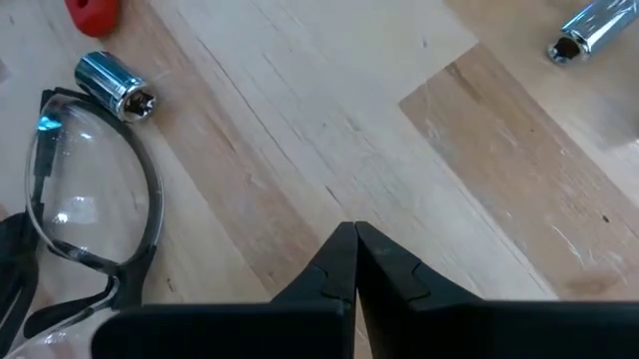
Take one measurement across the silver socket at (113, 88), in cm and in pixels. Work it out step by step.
Real size: about 1.8 cm
Opposite edges: (101, 104), (129, 68)
Apparent size = sqrt((129 - 101)^2 + (104 - 68)^2) = 46 px
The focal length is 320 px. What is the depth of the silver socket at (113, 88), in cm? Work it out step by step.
Depth = focal length * real size / apparent size = 320 * 1.8 / 46 = 12.5 cm
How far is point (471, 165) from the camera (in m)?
0.127
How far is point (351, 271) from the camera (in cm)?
7.0
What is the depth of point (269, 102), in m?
0.138
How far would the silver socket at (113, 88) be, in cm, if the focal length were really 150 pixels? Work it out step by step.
Depth = focal length * real size / apparent size = 150 * 1.8 / 46 = 5.9 cm
